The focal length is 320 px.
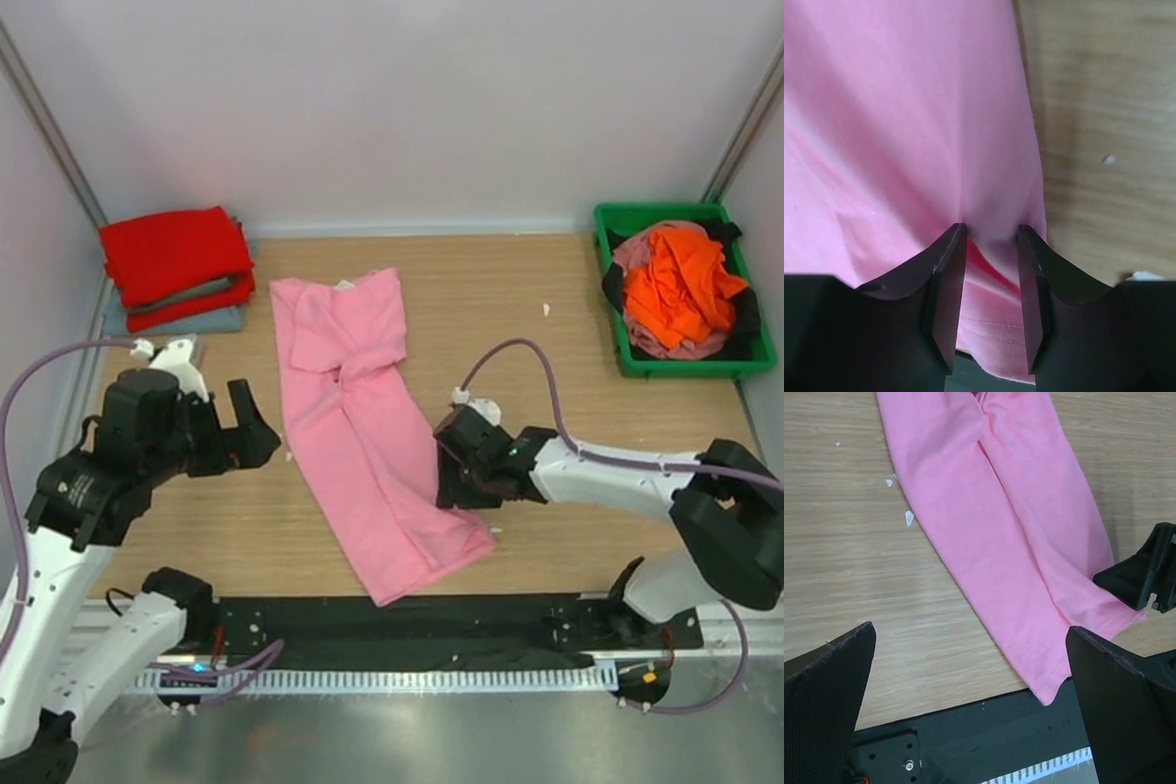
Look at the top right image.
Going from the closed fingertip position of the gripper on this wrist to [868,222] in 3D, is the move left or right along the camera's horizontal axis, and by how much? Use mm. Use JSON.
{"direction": "left", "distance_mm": 64}

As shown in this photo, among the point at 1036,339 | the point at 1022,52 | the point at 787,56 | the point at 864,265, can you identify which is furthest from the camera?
the point at 864,265

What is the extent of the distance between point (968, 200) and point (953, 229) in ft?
0.049

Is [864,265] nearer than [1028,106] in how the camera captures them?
No

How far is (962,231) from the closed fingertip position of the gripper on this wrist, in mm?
17

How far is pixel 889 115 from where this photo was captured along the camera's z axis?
140mm

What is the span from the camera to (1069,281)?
82 mm

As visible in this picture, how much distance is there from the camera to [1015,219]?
0.141m

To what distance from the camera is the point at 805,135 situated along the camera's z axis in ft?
0.502

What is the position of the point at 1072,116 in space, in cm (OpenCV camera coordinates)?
(3.6, -3.1, 12.2)

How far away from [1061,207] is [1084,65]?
0.059 meters

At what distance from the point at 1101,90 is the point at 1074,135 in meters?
0.019

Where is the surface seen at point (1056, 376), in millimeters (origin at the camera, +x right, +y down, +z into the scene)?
(17, 40, 69)

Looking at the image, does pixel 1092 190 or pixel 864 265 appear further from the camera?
pixel 864 265

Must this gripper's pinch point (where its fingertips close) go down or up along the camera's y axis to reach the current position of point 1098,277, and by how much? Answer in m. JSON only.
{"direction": "down", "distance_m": 0.022}

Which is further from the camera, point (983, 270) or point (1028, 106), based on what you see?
point (983, 270)

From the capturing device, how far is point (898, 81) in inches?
5.16

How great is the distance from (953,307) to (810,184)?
4.48 inches

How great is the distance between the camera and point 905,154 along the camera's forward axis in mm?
146

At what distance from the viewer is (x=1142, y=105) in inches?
4.41

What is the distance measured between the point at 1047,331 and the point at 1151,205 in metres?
0.087

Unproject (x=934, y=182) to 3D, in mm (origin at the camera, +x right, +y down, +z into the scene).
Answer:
(-21, -6, 148)

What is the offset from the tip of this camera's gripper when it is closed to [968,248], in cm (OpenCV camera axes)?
(-1.0, 0.8, 0.5)

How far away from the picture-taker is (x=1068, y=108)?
0.121 metres

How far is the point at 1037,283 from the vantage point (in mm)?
81

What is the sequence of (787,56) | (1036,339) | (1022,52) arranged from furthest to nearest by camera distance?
(787,56), (1022,52), (1036,339)

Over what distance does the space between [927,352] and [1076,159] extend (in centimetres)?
9.1
